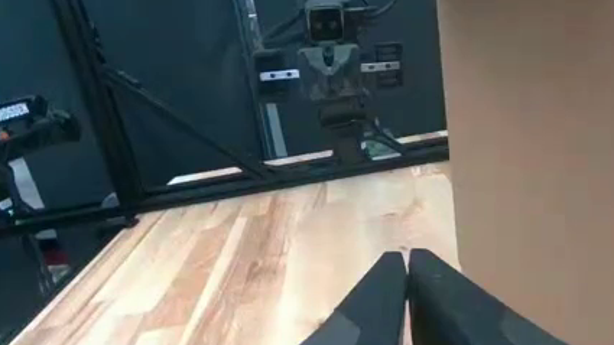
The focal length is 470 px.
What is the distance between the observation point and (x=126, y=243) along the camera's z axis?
27.44 inches

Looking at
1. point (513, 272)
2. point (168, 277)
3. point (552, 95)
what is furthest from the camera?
point (168, 277)

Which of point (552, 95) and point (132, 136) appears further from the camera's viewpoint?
point (132, 136)

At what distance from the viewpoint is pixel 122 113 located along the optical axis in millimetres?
836

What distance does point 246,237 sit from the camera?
2.051 feet

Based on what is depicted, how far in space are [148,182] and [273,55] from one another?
1.474ft

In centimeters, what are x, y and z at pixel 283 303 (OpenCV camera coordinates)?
(-2.1, 12.7, 45.1)

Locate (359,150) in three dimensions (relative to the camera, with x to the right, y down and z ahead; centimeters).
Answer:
(8.7, -3.5, 76.7)

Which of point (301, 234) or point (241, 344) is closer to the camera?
point (241, 344)

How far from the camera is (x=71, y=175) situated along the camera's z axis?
1638mm

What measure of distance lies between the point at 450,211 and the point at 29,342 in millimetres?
470

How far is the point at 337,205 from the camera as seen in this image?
2.174 ft

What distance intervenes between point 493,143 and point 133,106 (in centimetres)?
70.9

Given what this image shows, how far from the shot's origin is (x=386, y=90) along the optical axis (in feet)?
1.947

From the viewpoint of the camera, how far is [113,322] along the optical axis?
488 mm

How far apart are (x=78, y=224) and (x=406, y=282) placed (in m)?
0.828

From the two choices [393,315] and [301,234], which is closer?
[393,315]

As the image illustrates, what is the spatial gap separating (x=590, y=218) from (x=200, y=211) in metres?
0.642

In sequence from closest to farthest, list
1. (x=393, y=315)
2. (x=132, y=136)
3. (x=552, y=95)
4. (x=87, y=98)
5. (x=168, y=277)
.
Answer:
(x=393, y=315)
(x=552, y=95)
(x=168, y=277)
(x=87, y=98)
(x=132, y=136)

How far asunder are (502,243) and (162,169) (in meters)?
0.770

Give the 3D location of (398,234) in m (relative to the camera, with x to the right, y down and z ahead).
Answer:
(0.107, 0.072, 0.534)

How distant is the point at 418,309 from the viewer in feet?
0.286

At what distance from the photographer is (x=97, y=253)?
2.247 feet
